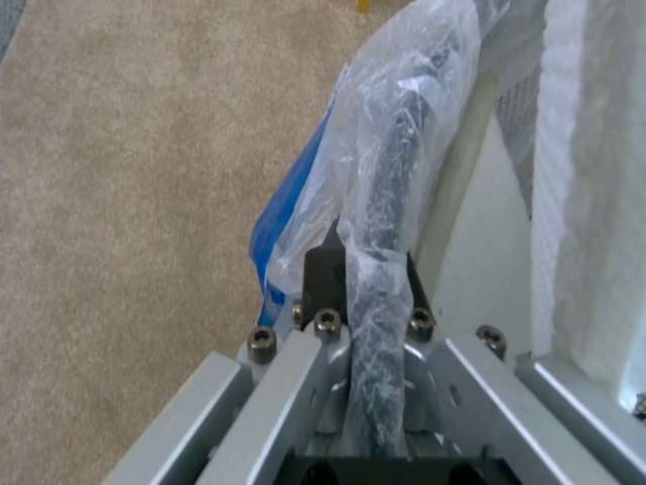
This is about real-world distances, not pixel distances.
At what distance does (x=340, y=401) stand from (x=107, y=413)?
13.63 inches

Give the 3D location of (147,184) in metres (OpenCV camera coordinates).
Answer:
(-0.235, -0.061, 0.432)

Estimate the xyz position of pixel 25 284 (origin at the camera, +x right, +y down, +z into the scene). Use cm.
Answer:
(-34.4, 3.3, 37.3)

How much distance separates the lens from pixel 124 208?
417 mm

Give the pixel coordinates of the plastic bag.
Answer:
[397, 135]

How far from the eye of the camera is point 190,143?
460mm

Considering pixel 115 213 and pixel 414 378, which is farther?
pixel 115 213

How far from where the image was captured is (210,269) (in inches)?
15.83

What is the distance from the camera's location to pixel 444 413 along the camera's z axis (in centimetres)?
9.0

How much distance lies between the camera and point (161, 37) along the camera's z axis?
521 mm

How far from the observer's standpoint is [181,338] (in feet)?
1.217

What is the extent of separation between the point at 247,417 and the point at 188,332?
339 mm

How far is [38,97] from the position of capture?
46.0 centimetres

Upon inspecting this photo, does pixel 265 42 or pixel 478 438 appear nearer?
pixel 478 438

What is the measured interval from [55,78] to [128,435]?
15.98 inches

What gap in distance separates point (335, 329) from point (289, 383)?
25 millimetres

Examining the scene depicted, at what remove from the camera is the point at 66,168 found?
0.427 metres
